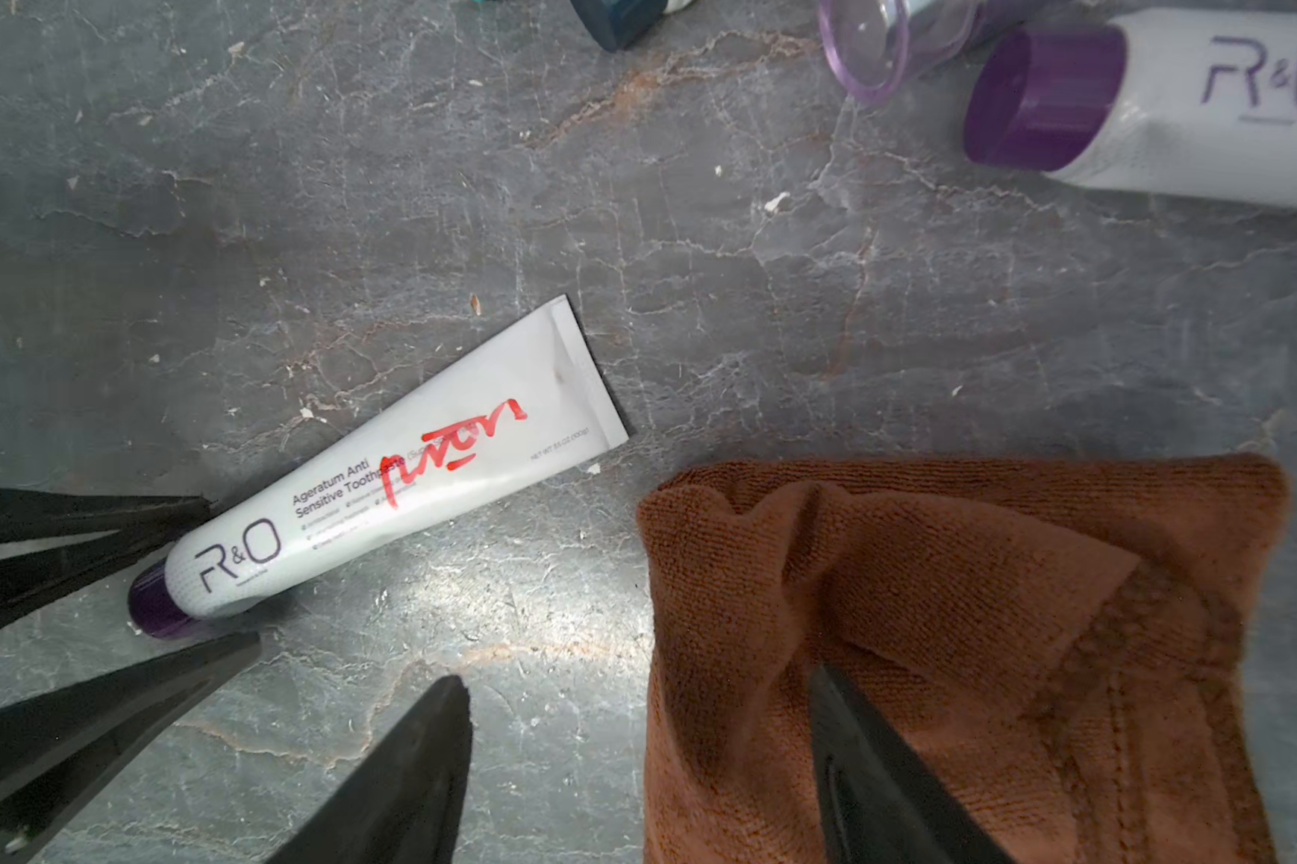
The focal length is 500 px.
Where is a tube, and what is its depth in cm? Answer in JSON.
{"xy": [513, 415], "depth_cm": 17.0}
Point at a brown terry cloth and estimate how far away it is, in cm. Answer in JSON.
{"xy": [1030, 601], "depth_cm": 10.2}
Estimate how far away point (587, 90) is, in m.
0.162
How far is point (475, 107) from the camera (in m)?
0.169
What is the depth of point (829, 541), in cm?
12.6
